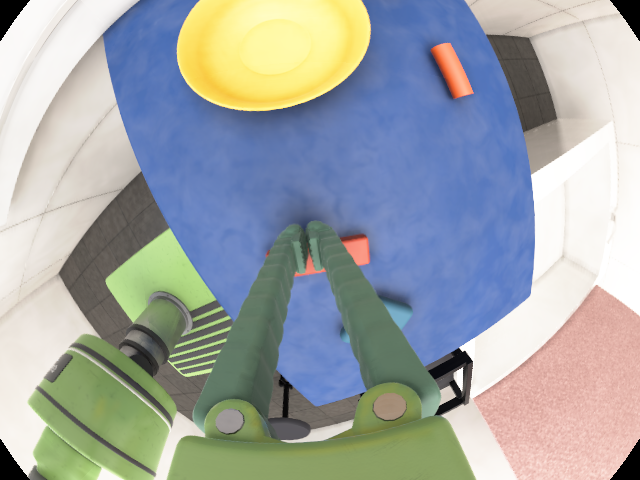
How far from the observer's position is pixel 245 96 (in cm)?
19.1

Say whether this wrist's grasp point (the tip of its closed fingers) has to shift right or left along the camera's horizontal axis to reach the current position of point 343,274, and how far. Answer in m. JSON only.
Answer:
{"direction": "right", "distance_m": 0.027}

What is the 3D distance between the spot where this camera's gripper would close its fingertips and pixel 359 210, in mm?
75

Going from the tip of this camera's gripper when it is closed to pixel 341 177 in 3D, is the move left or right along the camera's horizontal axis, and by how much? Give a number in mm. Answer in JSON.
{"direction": "right", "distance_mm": 37}

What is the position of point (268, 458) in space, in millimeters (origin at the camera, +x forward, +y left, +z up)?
(31, 11, -47)

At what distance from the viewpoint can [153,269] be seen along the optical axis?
2.033 ft

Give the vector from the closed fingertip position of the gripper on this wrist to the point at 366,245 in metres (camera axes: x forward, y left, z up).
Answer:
(0.023, -0.067, -0.003)

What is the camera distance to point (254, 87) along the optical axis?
0.634 feet

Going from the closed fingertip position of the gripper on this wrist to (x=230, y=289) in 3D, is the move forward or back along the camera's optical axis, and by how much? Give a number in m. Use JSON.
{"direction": "forward", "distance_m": 0.051}

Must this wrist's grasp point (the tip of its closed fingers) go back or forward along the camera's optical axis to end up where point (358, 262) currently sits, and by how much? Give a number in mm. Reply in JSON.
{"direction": "forward", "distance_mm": 29}

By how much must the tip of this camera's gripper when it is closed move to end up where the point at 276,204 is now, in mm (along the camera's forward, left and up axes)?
(18, 36, 43)

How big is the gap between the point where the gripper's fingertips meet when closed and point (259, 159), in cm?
10.6

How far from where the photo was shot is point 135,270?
0.616 metres

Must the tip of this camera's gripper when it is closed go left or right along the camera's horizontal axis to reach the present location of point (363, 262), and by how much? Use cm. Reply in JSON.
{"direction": "right", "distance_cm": 6.5}

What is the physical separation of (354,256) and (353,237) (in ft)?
0.072

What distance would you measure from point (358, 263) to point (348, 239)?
1.25 inches

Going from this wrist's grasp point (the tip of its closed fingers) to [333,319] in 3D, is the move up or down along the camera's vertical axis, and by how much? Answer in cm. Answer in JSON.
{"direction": "down", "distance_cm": 11.0}

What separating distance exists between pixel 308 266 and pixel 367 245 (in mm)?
72

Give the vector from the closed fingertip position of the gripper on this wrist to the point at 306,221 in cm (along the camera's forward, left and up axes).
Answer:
(2.7, 0.2, 2.5)

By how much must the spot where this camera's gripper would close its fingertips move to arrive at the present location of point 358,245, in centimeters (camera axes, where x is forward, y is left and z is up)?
(2.2, -5.7, -0.3)
